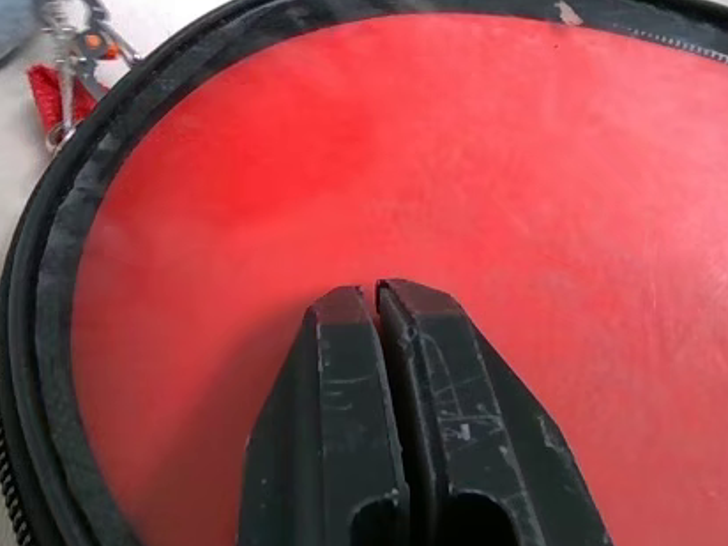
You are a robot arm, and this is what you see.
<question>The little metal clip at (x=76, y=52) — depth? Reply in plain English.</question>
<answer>148 millimeters or so.</answer>
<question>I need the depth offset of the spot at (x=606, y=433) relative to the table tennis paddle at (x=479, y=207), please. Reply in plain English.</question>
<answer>Estimated -22 millimeters.</answer>
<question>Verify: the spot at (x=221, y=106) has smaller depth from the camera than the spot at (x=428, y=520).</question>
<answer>no</answer>
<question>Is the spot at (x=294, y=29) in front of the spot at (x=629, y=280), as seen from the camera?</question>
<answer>no</answer>
